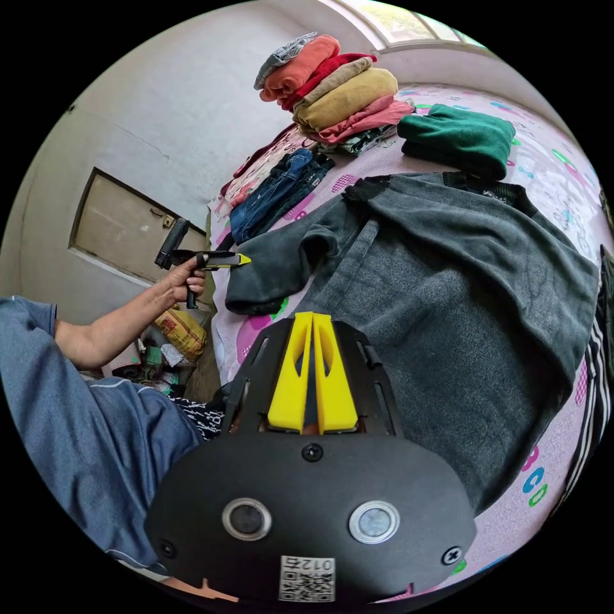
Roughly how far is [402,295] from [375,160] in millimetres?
481

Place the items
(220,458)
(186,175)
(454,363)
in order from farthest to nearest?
(186,175), (454,363), (220,458)

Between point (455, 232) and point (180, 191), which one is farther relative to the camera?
point (180, 191)

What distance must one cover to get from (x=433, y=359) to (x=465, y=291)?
10.8cm

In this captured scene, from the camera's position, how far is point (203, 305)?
2.377 meters

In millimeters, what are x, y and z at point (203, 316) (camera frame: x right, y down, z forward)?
(-1523, 67, 2406)

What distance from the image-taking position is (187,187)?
4.209 feet

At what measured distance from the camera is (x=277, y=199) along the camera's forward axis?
519 millimetres

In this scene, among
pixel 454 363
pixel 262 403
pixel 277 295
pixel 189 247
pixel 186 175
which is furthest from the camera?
pixel 189 247

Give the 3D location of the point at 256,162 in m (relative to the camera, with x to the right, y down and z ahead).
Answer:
(-0.415, -1.260, 1.176)

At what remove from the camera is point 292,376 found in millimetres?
75

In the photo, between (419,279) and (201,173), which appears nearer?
(419,279)

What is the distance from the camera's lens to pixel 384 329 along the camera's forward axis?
9.55 inches

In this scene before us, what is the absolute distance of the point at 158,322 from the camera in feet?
5.726

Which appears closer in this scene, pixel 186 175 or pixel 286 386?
pixel 286 386

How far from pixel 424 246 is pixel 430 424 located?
0.887 feet

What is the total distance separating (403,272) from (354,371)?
0.253 meters

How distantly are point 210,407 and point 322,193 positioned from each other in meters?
0.672

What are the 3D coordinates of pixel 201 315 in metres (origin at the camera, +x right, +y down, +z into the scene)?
(-1.538, 0.058, 2.393)

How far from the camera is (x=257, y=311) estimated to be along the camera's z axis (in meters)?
0.418

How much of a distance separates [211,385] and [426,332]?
216.1cm

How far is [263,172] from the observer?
0.883 meters

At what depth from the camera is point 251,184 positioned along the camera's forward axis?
2.970 feet
